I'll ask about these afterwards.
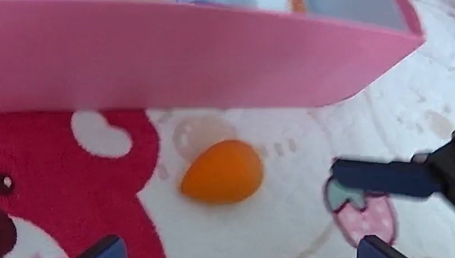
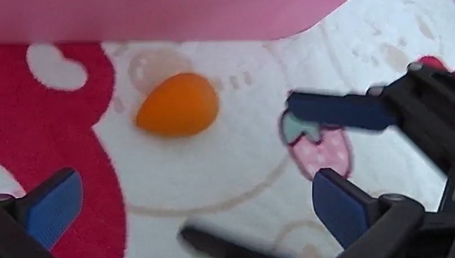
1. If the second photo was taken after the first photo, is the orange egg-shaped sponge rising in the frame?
yes
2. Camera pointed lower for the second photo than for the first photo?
yes
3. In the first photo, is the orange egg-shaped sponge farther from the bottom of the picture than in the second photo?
no
